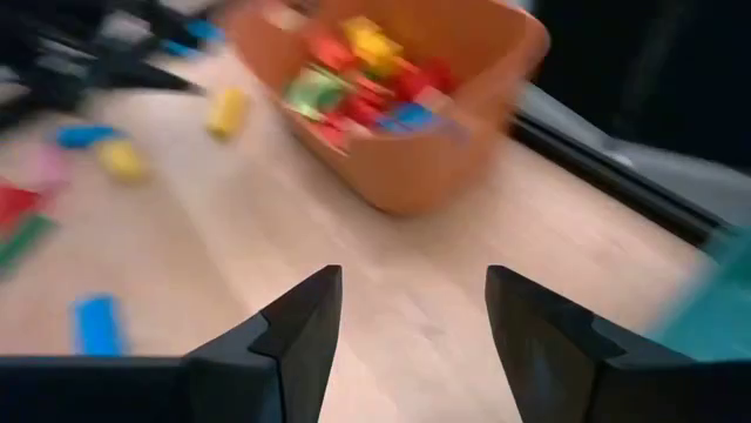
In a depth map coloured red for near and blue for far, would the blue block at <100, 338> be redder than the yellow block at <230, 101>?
yes
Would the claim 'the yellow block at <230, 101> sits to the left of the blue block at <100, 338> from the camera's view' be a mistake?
yes
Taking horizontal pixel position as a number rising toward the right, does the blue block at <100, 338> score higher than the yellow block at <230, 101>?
no
